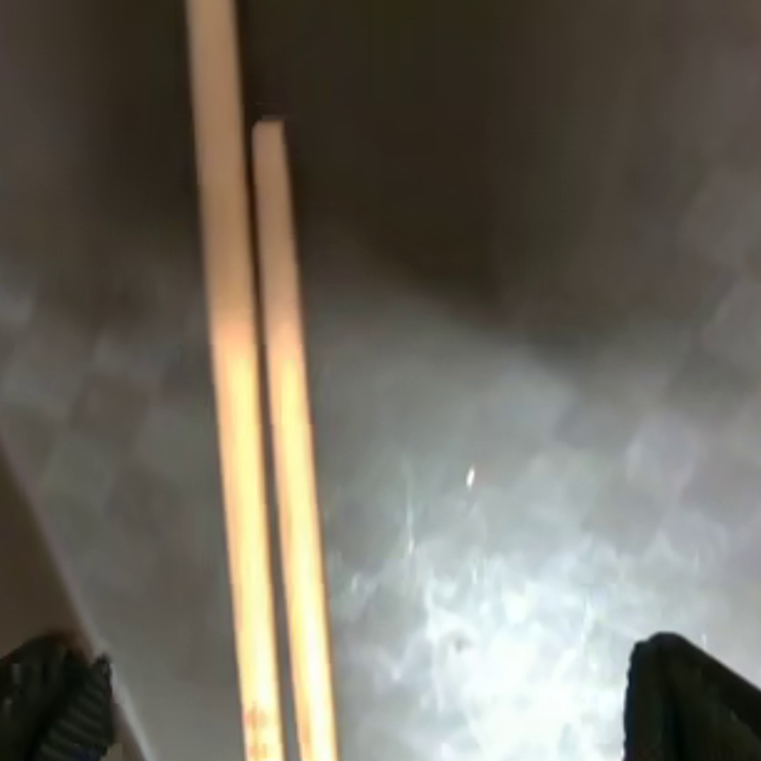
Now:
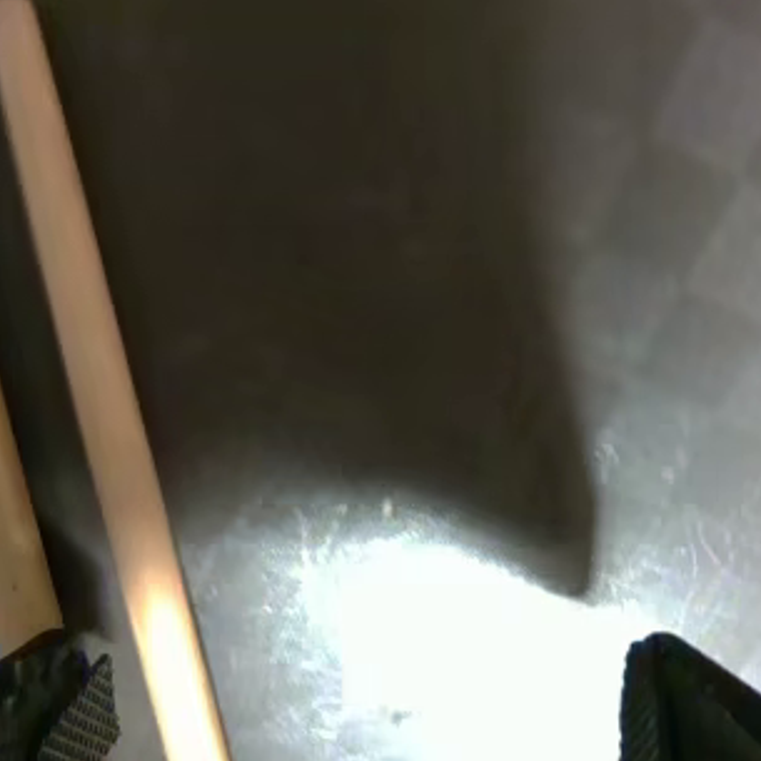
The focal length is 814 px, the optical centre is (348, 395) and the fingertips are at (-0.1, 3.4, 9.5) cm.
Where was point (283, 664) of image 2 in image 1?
[385, 589]
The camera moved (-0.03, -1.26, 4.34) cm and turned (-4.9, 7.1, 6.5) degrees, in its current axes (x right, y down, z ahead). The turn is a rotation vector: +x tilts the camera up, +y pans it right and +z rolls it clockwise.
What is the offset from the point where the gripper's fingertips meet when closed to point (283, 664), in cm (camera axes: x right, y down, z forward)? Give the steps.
Match in image 1: (385, 589)
Lens distortion: small
With the camera's turn undone = (385, 589) rotated by (4.9, -7.1, -6.5) degrees = (302, 517)
Shift in y = 517 - 664 = -147 px
Pixels from centre = 517 - 395 = 122 px
Depth = (focal length × move down - pixels from centre × move ahead) / shift = (814 × (-1.26) - 122 × 4.34) / (-147) = (-1025.64 - 529.48) / (-147) = -1555.12 / (-147) = 10.6 cm
Right of the camera = (x - centre x) × depth / focal length = (283 - 348) × 10.6 / 814 = -0.8 cm
Down from the camera = (y - centre y) × depth / focal length = (664 - 395) × 10.6 / 814 = 3.5 cm
From the fingertips = (right, down, depth) - fingertips = (-0.8, 3.5, 10.6) - (-0.1, 3.4, 9.5) = (-0.7, 0.1, 1.1) cm
Would closing now pinch that exact spot? maybe
